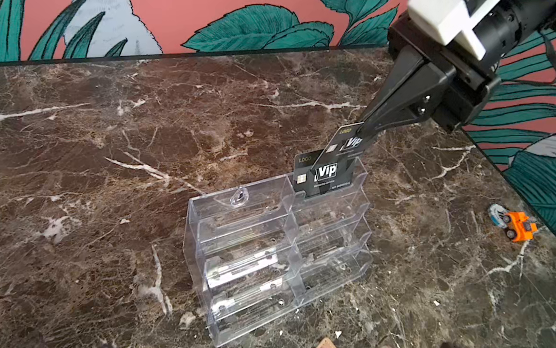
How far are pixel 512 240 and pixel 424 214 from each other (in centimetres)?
15.7

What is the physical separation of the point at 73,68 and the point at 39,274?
0.279m

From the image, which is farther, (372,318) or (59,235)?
(372,318)

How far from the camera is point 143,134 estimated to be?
16.62 inches

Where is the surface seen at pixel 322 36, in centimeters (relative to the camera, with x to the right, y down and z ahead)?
(9.8, -28.2, 70.9)

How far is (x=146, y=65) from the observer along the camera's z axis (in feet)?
1.623

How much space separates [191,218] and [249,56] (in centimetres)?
39.3

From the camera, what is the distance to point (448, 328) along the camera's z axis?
15.50 inches

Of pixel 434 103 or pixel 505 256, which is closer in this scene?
pixel 434 103

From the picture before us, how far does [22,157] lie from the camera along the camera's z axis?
1.167 feet

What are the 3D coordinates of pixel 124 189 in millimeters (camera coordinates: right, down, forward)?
(-178, 17, 370)

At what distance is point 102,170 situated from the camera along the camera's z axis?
0.377m

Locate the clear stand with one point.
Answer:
(261,257)

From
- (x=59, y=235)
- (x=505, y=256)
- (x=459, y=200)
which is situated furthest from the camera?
(x=459, y=200)

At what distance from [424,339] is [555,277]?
0.944ft

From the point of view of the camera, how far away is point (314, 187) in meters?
0.352

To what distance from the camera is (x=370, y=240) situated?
0.435m

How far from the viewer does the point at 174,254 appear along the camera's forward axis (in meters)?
0.346
